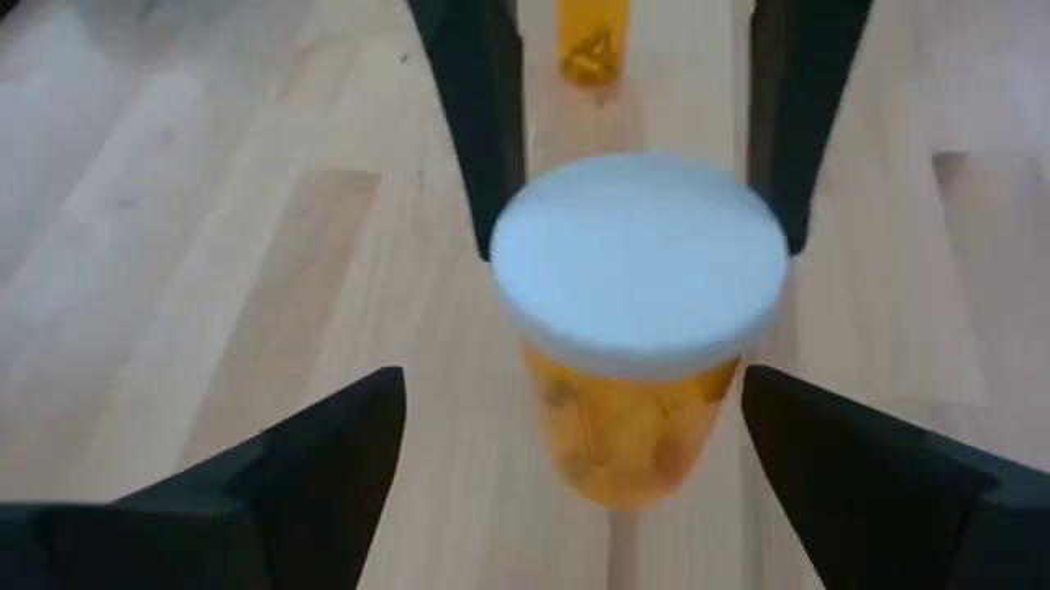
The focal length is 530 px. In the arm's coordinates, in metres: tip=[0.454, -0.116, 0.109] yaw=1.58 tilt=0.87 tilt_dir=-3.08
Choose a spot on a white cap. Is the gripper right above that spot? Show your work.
White cap: at (639, 261)
Spot straight below the gripper: (578, 392)
Error right in the image ≈ 0.008 m
Error up in the image ≈ 0.005 m
Image right, in the arm's axes = (cos(yaw), sin(yaw)) = (cos(1.58), sin(1.58)) = (-0.009, 1.000)
Image up, in the arm's axes = (-sin(yaw), cos(yaw)) = (-1.000, -0.009)
Move = error right × image right + error up × image up = 0.008 × (-0.009, 1.000) + 0.005 × (-1.000, -0.009) = (-0.005, 0.008) m
Target = tip + move = (0.454, -0.116) + (-0.005, 0.008) = (0.449, -0.108) m
Distance to move = √((-0.005)² + 0.008²) = 0.009 m
Lined up (within 0.02 m)? 0.009 < 0.02, so yes
